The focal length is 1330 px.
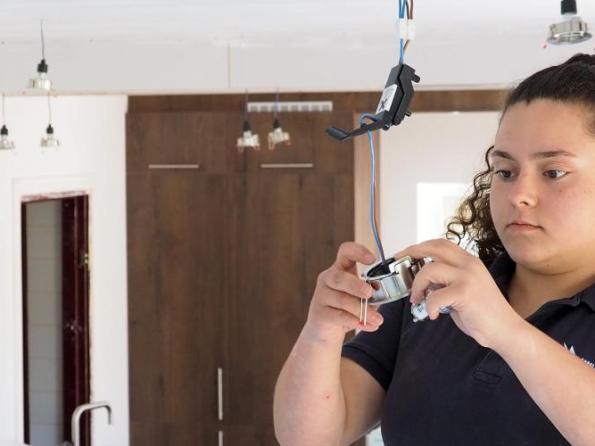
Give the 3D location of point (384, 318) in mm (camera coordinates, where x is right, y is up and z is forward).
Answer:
(99, -109, 1504)

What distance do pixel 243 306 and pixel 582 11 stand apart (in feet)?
10.2

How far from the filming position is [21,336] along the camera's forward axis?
5.23 m

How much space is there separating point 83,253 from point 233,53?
7.43 ft

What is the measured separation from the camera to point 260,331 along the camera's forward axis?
6.34 m

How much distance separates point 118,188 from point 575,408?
5353mm

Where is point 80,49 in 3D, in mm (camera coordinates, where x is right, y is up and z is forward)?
(-667, 533, 4080)

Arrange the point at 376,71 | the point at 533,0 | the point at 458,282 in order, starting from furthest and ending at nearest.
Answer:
the point at 376,71
the point at 533,0
the point at 458,282

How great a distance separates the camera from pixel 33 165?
5433 mm

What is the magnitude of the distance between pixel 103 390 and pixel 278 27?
9.69 ft

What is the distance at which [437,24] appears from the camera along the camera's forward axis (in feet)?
12.6

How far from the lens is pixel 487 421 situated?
1319 millimetres

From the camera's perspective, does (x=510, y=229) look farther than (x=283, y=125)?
No

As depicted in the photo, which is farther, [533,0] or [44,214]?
[44,214]

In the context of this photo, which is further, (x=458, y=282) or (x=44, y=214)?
(x=44, y=214)

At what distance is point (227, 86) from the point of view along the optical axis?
4093 mm

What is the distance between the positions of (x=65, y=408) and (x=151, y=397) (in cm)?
49

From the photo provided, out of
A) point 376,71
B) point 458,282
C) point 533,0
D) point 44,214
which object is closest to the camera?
point 458,282

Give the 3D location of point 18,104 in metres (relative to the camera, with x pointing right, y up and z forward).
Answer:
(-1.11, 0.47, 5.24)

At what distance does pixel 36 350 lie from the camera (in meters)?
6.27

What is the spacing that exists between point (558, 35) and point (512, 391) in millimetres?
1525

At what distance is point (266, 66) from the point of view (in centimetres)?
408

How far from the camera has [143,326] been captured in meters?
6.48
